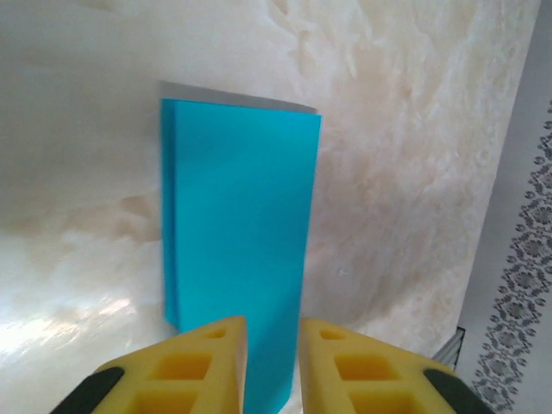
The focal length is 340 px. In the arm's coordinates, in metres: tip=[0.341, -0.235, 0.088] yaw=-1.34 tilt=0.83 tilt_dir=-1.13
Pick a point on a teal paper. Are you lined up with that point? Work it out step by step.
Teal paper: pixel (242, 164)
Going straight down, the gripper lands at: (145, 256)
Offset right in the picture ≈ 0.044 m
Offset up in the picture ≈ 0.035 m
Picture right, in the arm's axes = (cos(yaw), sin(yaw)) = (cos(-1.34), sin(-1.34)) = (0.229, -0.973)
Picture up, in the arm's axes = (-sin(yaw), cos(yaw)) = (0.973, 0.229)
Move = offset right · picture right + offset up · picture up = 0.044 · (0.229, -0.973) + 0.035 · (0.973, 0.229) = (0.044, -0.035) m
Target = tip + move = (0.341, -0.235) + (0.044, -0.035) = (0.385, -0.270) m
Distance to move = √(0.044² + (-0.035)²) = 0.056 m
Lined up (within 0.02 m)? 0.056 ≥ 0.02, so no
